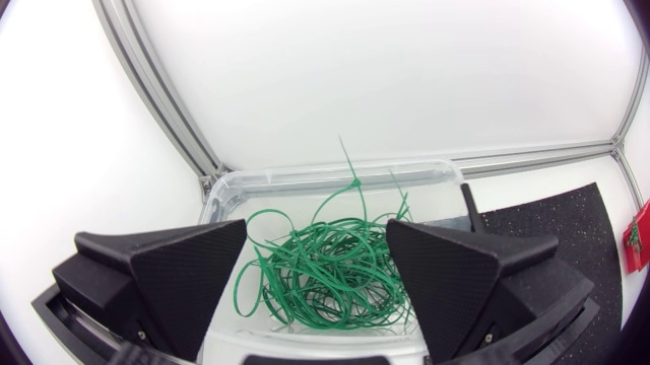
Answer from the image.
the depth at pixel (x=255, y=87)? 16.7 inches
From pixel (x=435, y=296), how far is pixel (x=317, y=85)? 16.0 inches
Given 30 inches, is pixel (x=218, y=77) nearer the camera than that? (yes/no) yes
